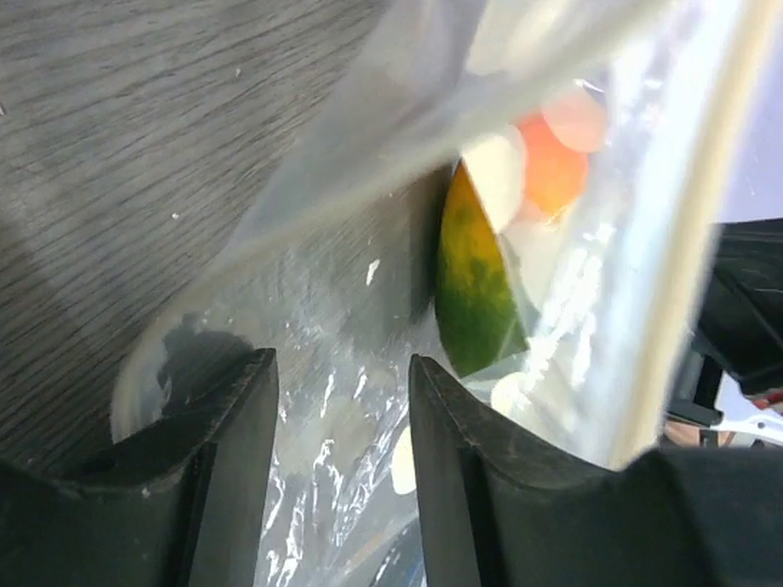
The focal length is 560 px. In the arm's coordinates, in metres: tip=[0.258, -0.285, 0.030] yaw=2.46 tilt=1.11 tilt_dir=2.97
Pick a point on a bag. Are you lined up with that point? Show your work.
Bag: pixel (324, 275)
Where the gripper would land if lowered vertically: (283, 344)
Offset right in the image ≈ 0.021 m
Offset up in the image ≈ 0.013 m
Image right, in the arm's axes = (cos(yaw), sin(yaw)) = (cos(2.46), sin(2.46)) = (-0.777, 0.630)
Image up, in the arm's axes = (-sin(yaw), cos(yaw)) = (-0.630, -0.777)
Move = offset right * image right + offset up * image up = 0.021 * (-0.777, 0.630) + 0.013 * (-0.630, -0.777) = (-0.025, 0.003) m
Goal = tip + move = (0.258, -0.285) + (-0.025, 0.003) = (0.233, -0.282) m
Distance to move = sqrt((-0.025)^2 + 0.003^2) = 0.025 m
Lined up (within 0.02 m)? 0.025 >= 0.02, so no
